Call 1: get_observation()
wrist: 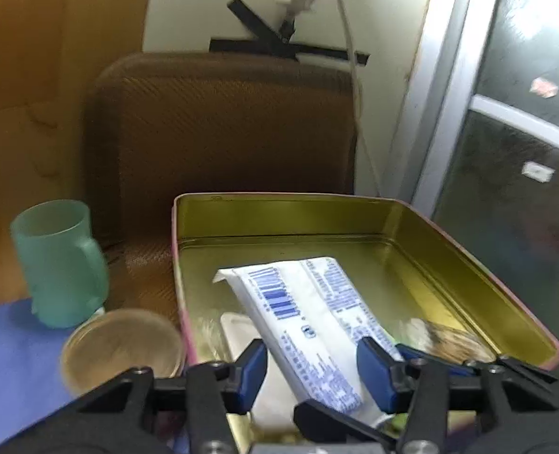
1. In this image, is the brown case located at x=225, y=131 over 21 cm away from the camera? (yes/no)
Yes
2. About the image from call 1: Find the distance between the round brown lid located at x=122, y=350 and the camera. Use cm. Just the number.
19.6
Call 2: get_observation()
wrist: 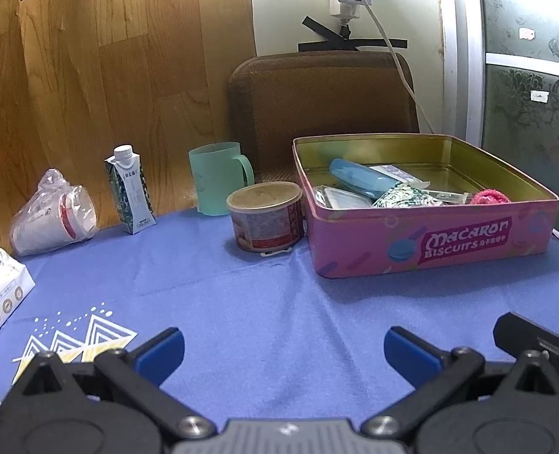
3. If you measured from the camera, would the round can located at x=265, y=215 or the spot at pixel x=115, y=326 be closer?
spot at pixel x=115, y=326
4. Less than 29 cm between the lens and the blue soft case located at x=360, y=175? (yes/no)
No
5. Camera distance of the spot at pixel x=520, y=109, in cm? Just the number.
43.0
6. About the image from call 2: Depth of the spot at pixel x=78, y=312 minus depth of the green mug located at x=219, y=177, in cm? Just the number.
-16.9
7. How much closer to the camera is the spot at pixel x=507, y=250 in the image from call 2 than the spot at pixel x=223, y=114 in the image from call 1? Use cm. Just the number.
8.8
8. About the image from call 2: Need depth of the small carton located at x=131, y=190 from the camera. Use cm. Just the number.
43.2
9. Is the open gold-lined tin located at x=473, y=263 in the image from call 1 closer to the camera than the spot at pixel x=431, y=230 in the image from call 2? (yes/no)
No
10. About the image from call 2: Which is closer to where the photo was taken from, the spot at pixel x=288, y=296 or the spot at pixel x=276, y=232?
spot at pixel x=288, y=296
